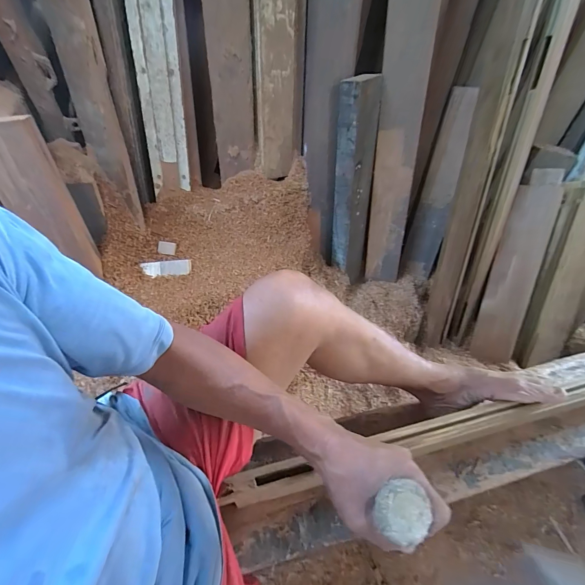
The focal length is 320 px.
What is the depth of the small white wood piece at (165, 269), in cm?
92.4
